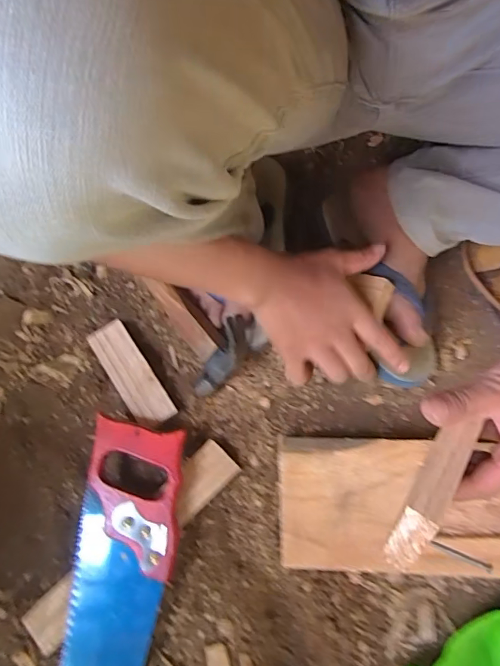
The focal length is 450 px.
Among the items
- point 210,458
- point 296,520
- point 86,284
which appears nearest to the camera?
point 296,520

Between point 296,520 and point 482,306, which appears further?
point 482,306

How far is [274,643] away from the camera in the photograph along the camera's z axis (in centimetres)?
43.6

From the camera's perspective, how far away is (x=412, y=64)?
1.125 feet

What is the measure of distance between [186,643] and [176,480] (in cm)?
15.6

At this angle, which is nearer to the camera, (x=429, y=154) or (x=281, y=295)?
(x=281, y=295)

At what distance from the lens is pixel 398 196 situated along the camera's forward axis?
45.8 centimetres

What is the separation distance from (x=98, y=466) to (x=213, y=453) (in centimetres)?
11.2

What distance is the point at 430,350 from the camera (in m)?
0.497

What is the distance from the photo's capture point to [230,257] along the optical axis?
15.19 inches

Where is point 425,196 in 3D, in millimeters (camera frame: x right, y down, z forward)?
(172, -134, 444)

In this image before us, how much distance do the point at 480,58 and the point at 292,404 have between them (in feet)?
1.146

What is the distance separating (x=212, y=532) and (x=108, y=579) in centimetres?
10.4

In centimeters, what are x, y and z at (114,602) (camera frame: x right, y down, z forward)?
(-12.2, 24.3, 40.6)

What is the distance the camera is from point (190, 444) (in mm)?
473

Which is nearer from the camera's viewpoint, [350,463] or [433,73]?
[433,73]

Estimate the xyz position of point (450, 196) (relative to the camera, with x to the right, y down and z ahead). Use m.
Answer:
(0.192, -0.131, 0.434)

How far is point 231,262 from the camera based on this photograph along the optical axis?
0.386 m

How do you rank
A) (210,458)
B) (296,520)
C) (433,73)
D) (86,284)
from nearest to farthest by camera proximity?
(433,73)
(296,520)
(210,458)
(86,284)

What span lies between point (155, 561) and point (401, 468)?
243mm

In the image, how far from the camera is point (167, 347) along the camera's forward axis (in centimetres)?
51.5

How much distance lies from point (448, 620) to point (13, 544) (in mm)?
430

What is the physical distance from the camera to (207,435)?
47.9cm
